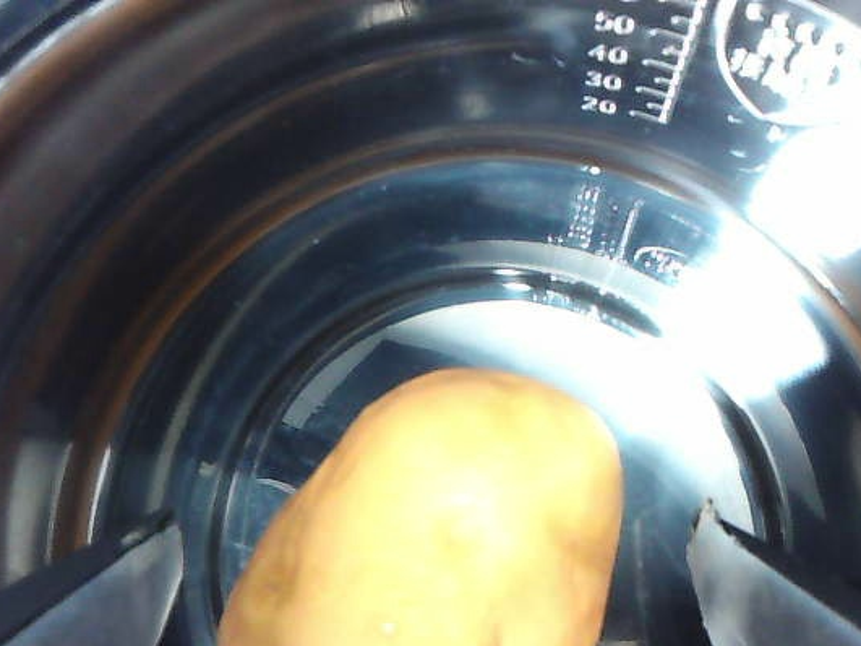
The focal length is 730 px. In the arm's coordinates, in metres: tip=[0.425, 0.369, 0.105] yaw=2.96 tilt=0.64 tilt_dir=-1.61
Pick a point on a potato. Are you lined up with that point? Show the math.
Potato: at (425, 568)
Where the gripper would land, going straight down: (437, 528)
Gap right in the picture ≈ 0.001 m
Gap up in the picture ≈ -0.008 m
Picture right, in the arm's axes = (cos(yaw), sin(yaw)) = (cos(2.96), sin(2.96)) = (-0.984, 0.181)
Picture up, in the arm's axes = (-sin(yaw), cos(yaw)) = (-0.181, -0.984)
Move = gap right * picture right + gap up * picture up = 0.001 * (-0.984, 0.181) + (-0.008) * (-0.181, -0.984) = (0.000, 0.008) m
Goal = tip + move = (0.425, 0.369) + (0.000, 0.008) = (0.425, 0.377) m
Length of the move = sqrt(0.000^2 + 0.008^2) = 0.008 m
Lined up (within 0.02 m)? 0.008 < 0.02, so yes
